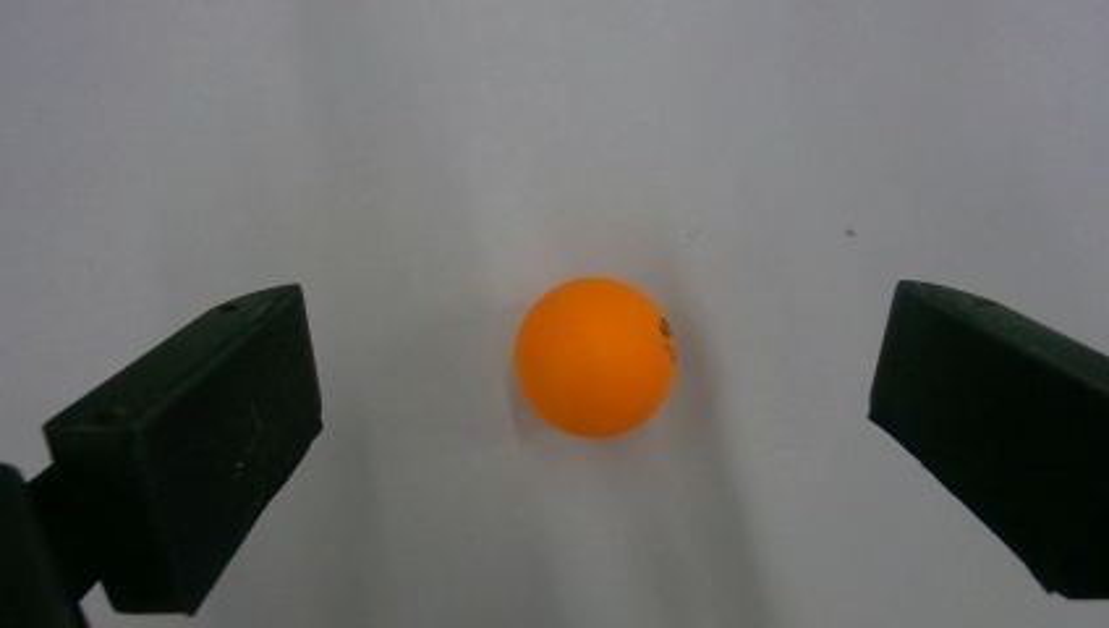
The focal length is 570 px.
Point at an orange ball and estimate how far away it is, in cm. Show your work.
Location: (595, 346)
Edge pixels: (516, 357), (673, 357)
Apparent size = 673 - 516 = 157 px
Physical size ≈ 3.8 cm
Distance from the camera = focal length * physical size / apparent size = 570 * 3.8 / 157 = 13.8 cm
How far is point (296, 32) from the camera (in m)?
0.18
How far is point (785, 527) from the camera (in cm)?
15.6
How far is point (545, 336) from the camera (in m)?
0.14
